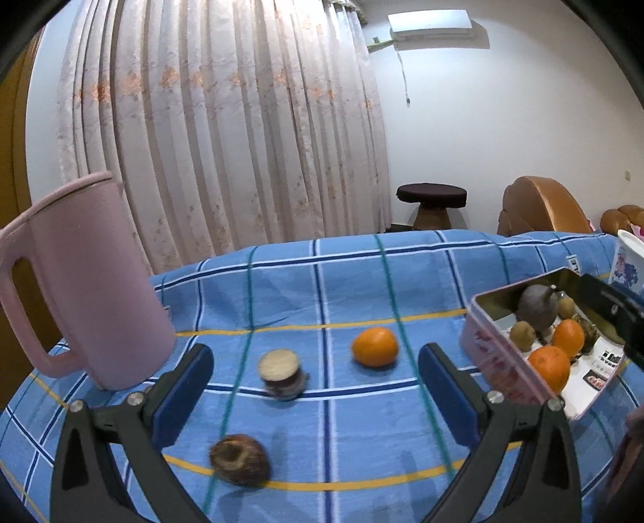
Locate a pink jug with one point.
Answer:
(93, 290)

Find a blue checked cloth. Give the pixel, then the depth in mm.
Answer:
(362, 282), 263 mm

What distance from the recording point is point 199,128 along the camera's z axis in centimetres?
78.3

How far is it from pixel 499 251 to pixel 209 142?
40.63 inches

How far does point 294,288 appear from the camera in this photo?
0.889 ft

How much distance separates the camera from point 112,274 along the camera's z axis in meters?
0.175

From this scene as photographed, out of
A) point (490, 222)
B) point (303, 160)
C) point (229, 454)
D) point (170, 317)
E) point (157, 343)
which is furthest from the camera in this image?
point (490, 222)

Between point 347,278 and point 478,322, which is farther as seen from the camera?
point 347,278

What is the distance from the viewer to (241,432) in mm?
151

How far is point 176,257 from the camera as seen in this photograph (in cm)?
80.0

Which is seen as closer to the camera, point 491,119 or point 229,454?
point 229,454

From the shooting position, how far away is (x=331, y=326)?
24.5 cm

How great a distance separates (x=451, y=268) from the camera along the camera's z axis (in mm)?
249

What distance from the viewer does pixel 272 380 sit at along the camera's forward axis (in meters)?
0.168

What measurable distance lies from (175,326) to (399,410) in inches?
10.94

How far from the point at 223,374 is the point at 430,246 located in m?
0.262

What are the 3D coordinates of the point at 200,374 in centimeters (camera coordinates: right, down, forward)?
(-4.9, 4.3, 9.2)

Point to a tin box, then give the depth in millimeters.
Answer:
(495, 362), 146 millimeters

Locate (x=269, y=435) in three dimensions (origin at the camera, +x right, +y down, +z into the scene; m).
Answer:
(-0.033, 0.116, 0.149)

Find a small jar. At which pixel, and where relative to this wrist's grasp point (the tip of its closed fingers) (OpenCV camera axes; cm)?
[283, 374], offset (-2.3, 3.9, 4.1)

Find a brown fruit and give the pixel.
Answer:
(240, 460)

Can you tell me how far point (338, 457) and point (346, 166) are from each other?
5.988ft
